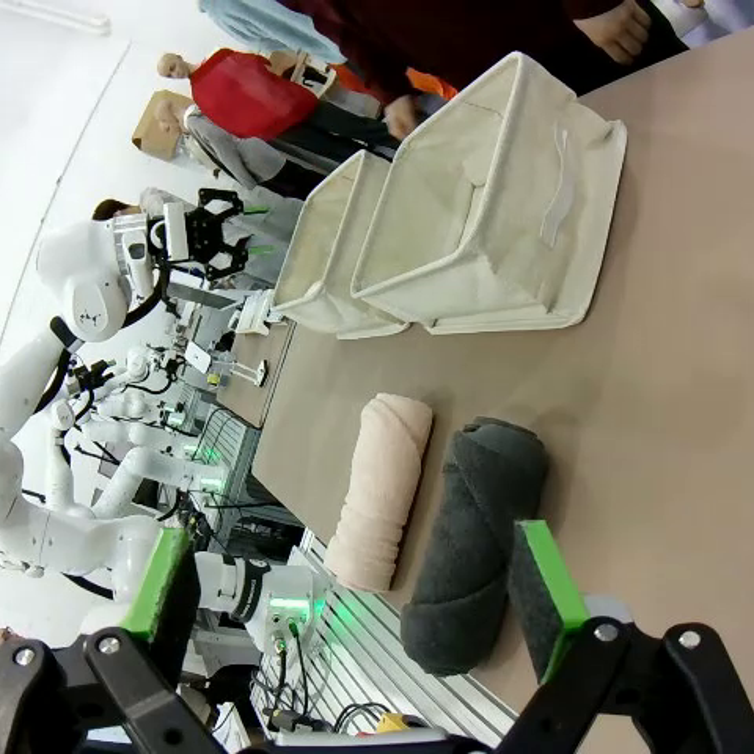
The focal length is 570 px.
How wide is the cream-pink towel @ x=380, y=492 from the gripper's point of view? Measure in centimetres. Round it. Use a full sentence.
For the cream-pink towel @ x=380, y=492, the width is 7 cm.
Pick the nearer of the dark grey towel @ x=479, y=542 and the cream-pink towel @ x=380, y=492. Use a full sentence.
Depth-wise, of the dark grey towel @ x=479, y=542 and the cream-pink towel @ x=380, y=492, the nearer is the dark grey towel.
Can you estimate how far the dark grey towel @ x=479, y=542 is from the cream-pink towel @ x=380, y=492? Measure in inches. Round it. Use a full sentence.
Measured in 3D, the distance from the cream-pink towel @ x=380, y=492 to the dark grey towel @ x=479, y=542 is 8 in.
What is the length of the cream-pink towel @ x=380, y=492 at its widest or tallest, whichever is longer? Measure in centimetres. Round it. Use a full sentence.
The physical length of the cream-pink towel @ x=380, y=492 comes to roughly 21 cm.
